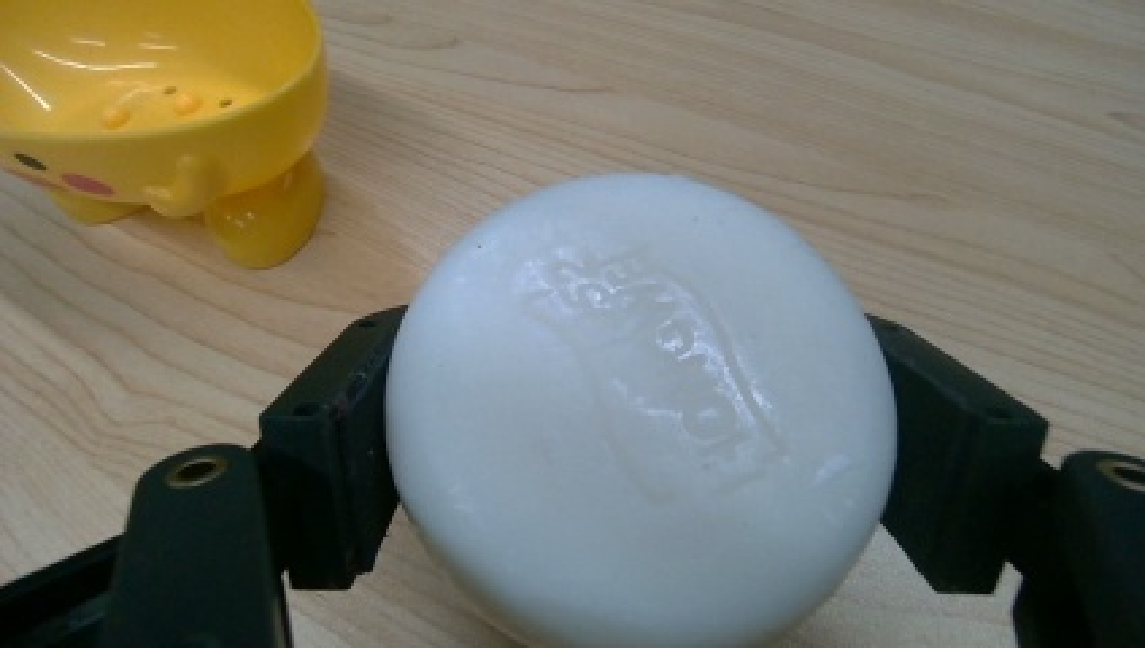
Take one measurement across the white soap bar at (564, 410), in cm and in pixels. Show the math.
Actual size ≈ 6.3 cm
Opposite edges: (387, 410), (892, 410)
Size in pixels = 892 - 387 = 505 px
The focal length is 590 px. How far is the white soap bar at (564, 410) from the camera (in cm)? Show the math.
Depth = focal length · actual size / size in pixels = 590 · 6.3 / 505 = 7.4 cm
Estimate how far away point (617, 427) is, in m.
0.068
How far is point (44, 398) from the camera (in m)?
0.156
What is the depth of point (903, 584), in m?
0.126
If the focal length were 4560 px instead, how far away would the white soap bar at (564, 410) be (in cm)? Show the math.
Depth = focal length · actual size / size in pixels = 4560 · 6.3 / 505 = 56.9 cm
